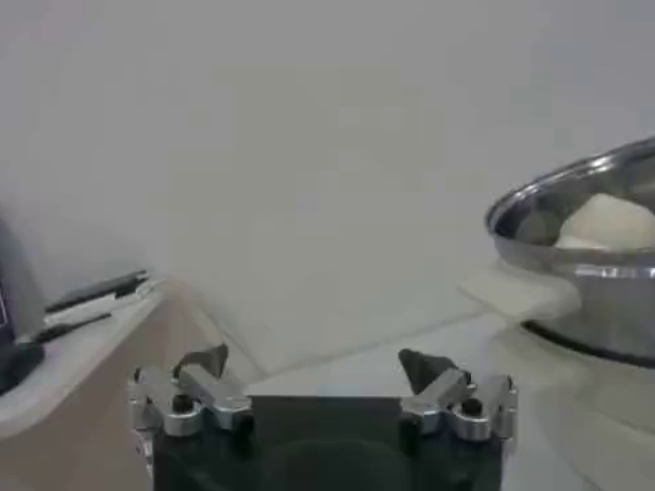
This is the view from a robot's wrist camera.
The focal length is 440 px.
[request] Could you check if the spot at column 432, row 44 is closer to the camera than 2000 mm? Reply YES or NO.
[reply] YES
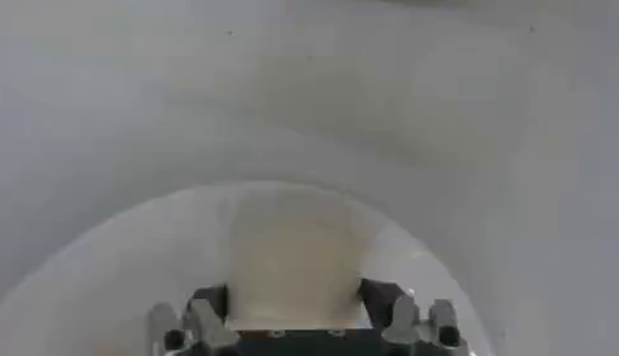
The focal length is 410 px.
[request] Could you check if the spot at column 503, row 96 is closer to the camera than 200 mm? Reply YES or NO.
[reply] NO
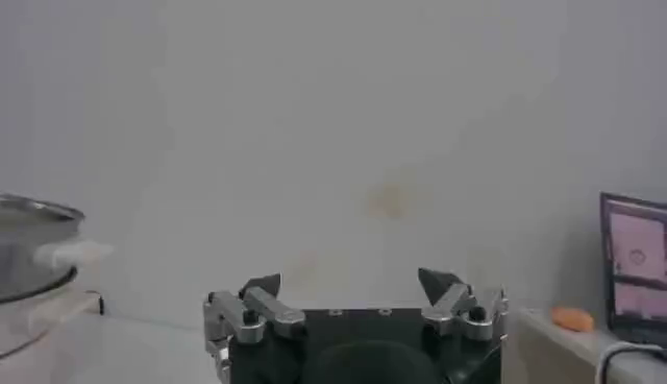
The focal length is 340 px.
[request] Could you check if the spot at column 398, row 67 is closer to the camera than 1000 mm? Reply YES or NO.
[reply] YES
